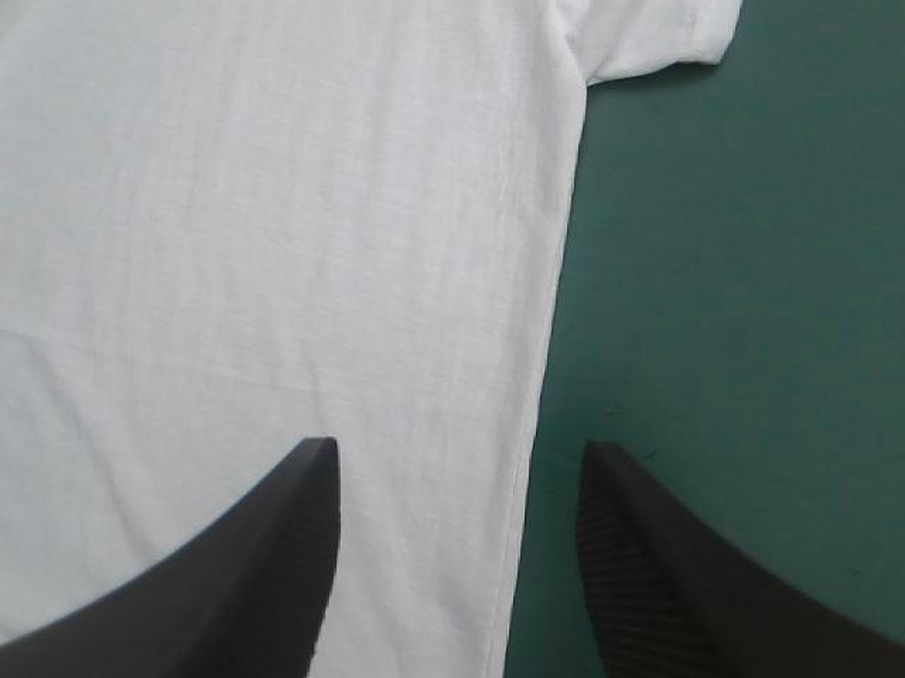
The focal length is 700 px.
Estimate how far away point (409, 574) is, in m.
0.30
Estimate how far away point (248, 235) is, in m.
0.34
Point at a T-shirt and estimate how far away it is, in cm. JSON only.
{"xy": [284, 212], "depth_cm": 34.1}
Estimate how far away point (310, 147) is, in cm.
34.4
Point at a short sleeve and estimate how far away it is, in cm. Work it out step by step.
Position in the image: (620, 38)
Edges: (569, 42), (728, 42)
Span in pixels = 728 - 569 = 159 px
Actual span: about 7.1 cm
Distance from the camera = focal length * actual span / span in pixels = 700 * 7.1 / 159 = 31.3 cm
